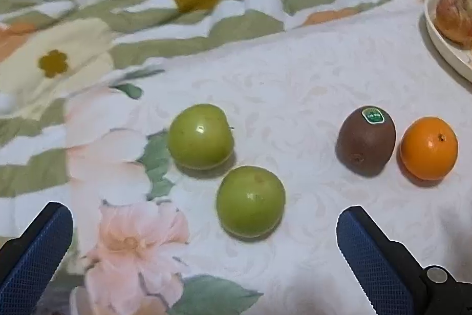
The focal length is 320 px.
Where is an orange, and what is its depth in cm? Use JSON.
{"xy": [428, 150], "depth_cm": 21.7}
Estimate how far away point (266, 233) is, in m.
0.234
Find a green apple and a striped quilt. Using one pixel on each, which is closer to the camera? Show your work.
Green apple: at (249, 194), depth ≈ 20.9 cm
Striped quilt: at (2, 111), depth ≈ 55.8 cm
Comparison: 20.9 < 55.8
Answer: green apple
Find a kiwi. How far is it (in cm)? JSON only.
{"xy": [366, 141], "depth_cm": 23.3}
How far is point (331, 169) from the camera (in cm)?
26.0
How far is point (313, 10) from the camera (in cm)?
66.9
